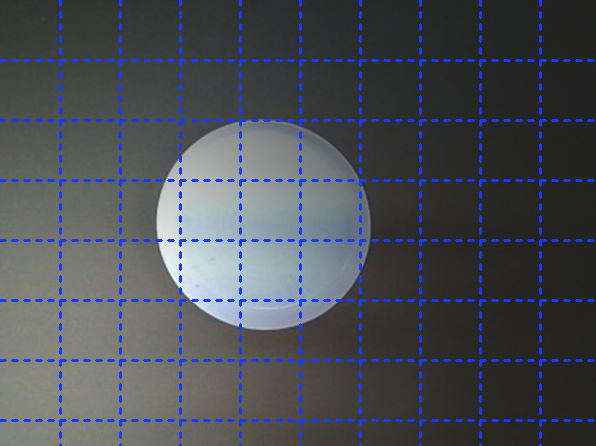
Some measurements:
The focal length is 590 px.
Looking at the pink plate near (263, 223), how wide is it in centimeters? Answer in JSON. {"result_cm": 18.7}
